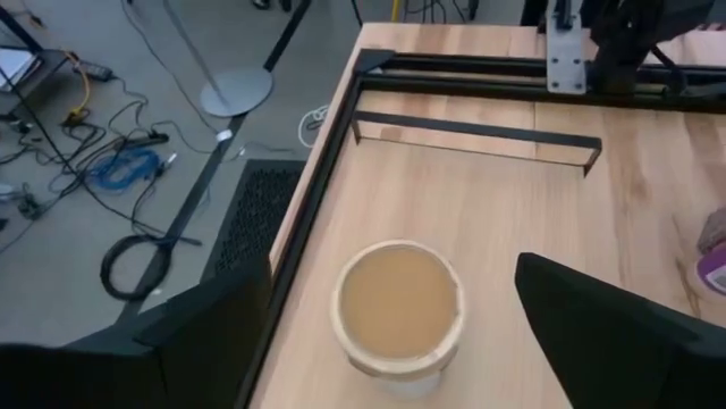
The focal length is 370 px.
How much distance separates the camera from the spot at pixel (15, 277), in cm? Round it.

about 157 centimeters

What distance separates the spot at pixel (360, 206) from the camera, in cm? Round it.

about 32 centimeters

What's the spatial distance between the spot at pixel (323, 300) and the spot at pixel (402, 31), in cm? Round it.

about 57 centimeters

Quick sanity check: the spot at pixel (323, 300) more than 12 centimeters out from the camera? Yes or no?

yes

Find the distance between the spot at pixel (70, 300) and the camera. Give it in cm. Round it.

about 148 centimeters

